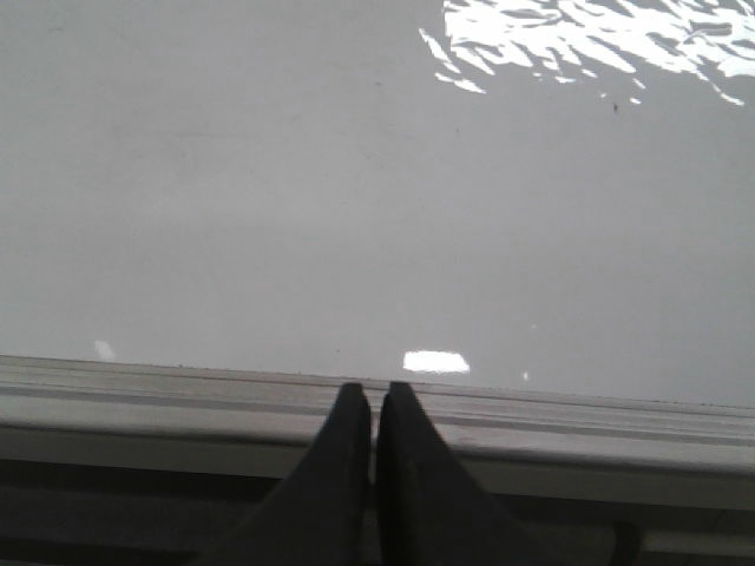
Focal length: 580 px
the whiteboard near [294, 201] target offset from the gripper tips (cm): 2.6 to the left / 2.2 up / 9.1 forward
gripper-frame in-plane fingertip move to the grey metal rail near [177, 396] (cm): 5.8 to the left / 2.6 down
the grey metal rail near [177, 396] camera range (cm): 17.1
